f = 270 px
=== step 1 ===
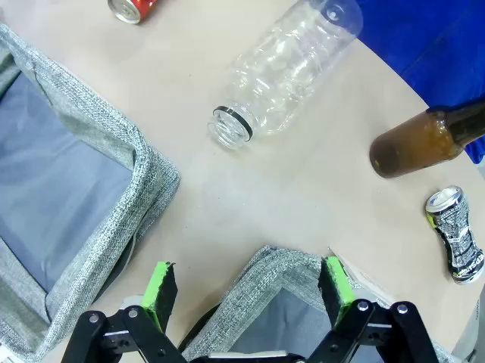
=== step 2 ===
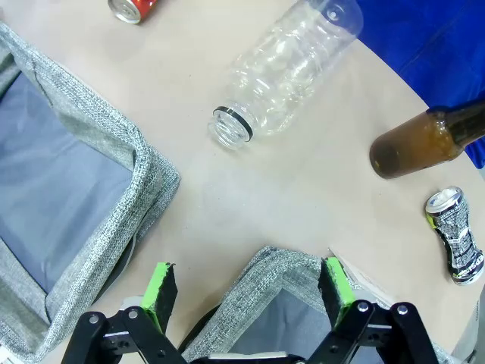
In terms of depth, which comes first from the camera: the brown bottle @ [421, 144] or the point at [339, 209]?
the brown bottle @ [421, 144]

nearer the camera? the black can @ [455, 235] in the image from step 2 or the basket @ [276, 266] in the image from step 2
the basket

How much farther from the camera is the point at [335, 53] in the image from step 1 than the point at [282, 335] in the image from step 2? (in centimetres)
6.9 centimetres

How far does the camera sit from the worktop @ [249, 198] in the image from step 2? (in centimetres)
27.2 centimetres

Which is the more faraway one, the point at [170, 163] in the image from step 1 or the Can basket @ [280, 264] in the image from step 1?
the point at [170, 163] in the image from step 1

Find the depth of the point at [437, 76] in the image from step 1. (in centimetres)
30.9 centimetres

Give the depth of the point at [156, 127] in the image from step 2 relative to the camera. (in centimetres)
26.8 centimetres

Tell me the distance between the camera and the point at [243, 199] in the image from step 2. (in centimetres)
27.1 centimetres

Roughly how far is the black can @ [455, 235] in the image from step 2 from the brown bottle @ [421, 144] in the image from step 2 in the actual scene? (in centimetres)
15.1 centimetres

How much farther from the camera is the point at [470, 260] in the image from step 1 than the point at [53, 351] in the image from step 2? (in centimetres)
4.9 centimetres

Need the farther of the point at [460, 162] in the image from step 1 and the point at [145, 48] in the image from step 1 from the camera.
the point at [460, 162] in the image from step 1

